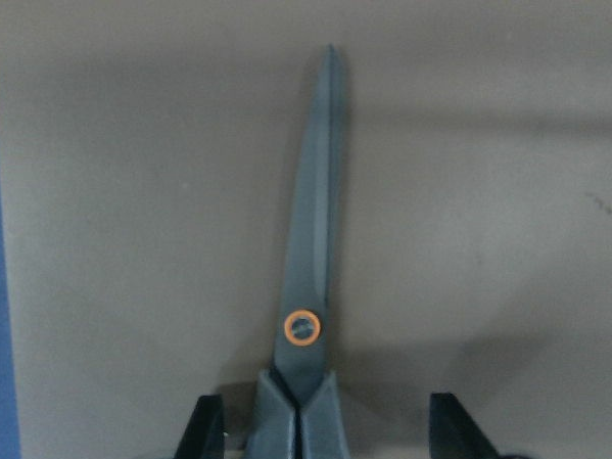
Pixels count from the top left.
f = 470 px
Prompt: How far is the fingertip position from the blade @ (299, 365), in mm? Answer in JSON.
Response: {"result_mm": 32}

